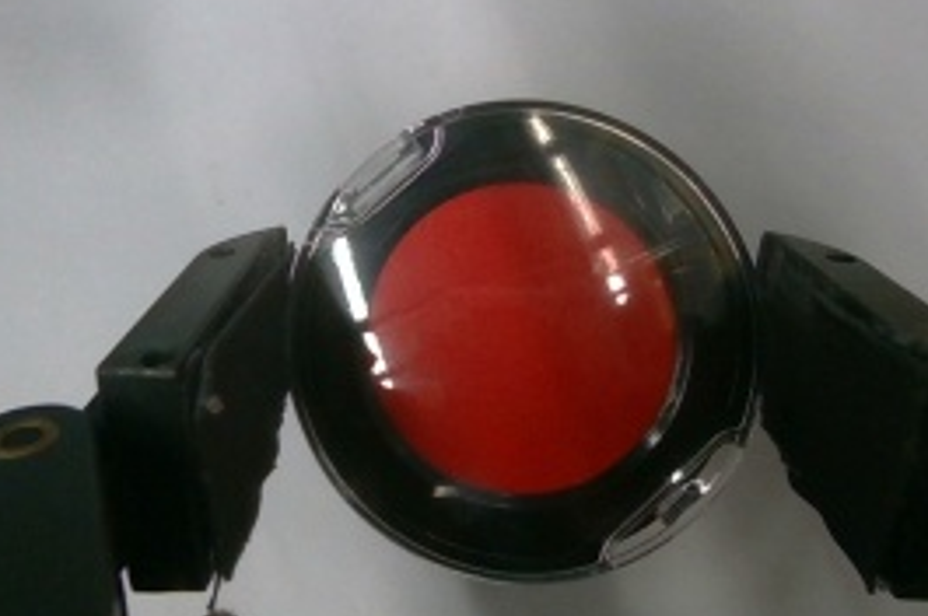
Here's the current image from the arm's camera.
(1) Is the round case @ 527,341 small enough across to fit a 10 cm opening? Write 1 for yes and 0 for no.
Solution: 1
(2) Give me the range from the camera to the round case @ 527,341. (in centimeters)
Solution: Approx. 8.4 cm.
